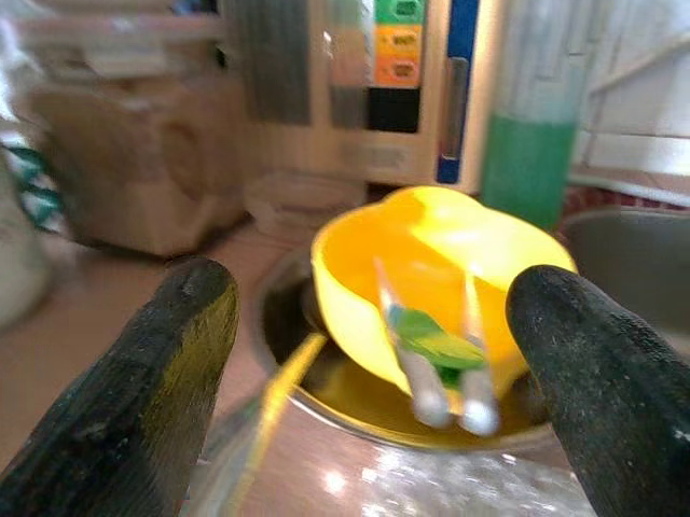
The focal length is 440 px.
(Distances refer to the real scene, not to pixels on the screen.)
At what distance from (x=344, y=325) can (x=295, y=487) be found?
0.195 feet

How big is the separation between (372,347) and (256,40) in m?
0.217

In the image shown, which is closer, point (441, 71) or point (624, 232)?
point (441, 71)

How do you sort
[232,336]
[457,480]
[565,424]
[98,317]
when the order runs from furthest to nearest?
1. [98,317]
2. [457,480]
3. [232,336]
4. [565,424]

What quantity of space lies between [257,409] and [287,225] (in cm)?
19.0

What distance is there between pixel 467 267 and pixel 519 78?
0.465 feet

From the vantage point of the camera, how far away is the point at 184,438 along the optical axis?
0.235ft

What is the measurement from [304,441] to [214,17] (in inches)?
9.96

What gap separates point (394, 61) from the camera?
305 millimetres

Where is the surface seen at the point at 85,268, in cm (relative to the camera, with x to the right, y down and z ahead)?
(-17.4, 0.9, 28.4)

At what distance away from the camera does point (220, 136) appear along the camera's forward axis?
0.280 m

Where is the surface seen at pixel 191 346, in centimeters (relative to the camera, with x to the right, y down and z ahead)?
(-2.6, 1.5, 7.1)

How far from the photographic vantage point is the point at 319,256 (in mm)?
184

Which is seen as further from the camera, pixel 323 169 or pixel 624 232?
pixel 624 232

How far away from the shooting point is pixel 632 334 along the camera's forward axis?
0.067 m

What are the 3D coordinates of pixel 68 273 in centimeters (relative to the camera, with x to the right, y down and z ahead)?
(-18.2, 1.1, 27.8)

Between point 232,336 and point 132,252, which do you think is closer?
point 232,336

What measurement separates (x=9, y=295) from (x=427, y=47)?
0.292 m

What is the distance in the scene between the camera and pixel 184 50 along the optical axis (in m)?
0.251

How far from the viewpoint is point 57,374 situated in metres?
0.207

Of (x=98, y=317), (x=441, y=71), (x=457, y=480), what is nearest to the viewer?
(x=457, y=480)

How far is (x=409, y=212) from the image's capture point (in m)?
0.243

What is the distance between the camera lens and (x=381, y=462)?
14.8 centimetres
